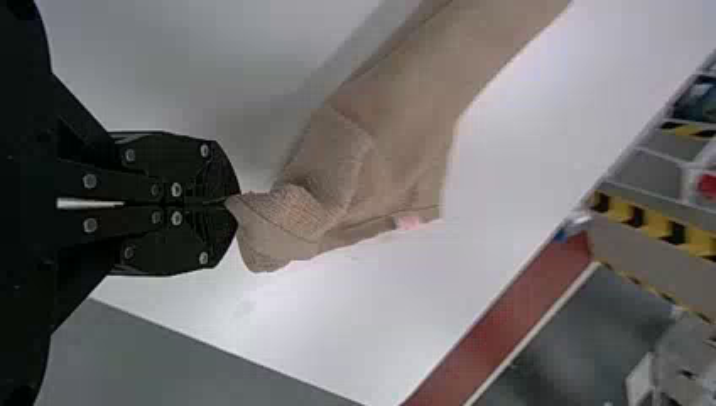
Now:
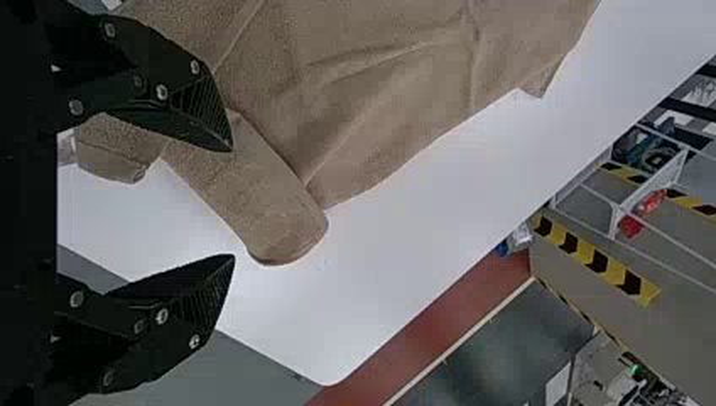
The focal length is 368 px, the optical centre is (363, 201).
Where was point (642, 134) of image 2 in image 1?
[705, 83]
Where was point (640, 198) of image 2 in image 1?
[712, 152]
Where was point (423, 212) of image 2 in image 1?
[481, 169]
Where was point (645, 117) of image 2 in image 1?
[706, 62]
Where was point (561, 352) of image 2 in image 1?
[638, 342]
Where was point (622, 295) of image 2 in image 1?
[711, 266]
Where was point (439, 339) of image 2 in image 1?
[502, 341]
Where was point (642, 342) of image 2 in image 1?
out of view
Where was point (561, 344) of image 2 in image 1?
[637, 332]
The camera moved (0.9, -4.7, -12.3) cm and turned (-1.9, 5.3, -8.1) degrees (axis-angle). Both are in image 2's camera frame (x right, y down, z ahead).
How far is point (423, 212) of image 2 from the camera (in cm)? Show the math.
In image 1: (481, 169)
Lens distortion: small
Corrected for the turn = (481, 169) rotated by (1.9, -5.3, 8.1) degrees = (449, 172)
Shift in y = 172 - 212 = -40 px
Pixels from centre = 172 - 201 = -29 px
Depth = (focal length * move down - pixels from centre * move ahead) / shift = (368 * (-4.7) - (-29) * (-12.3)) / (-40) = (-1729.6 - 356.7) / (-40) = -2086.3 / (-40) = 52.2 cm
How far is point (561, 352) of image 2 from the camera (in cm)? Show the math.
In image 1: (638, 342)
Lens distortion: small
Corrected for the turn = (638, 342) rotated by (1.9, -5.3, 8.1) degrees = (566, 353)
Shift in x = 566 - 561 = 5 px, too small to triangulate
Depth ~ 511.2 cm
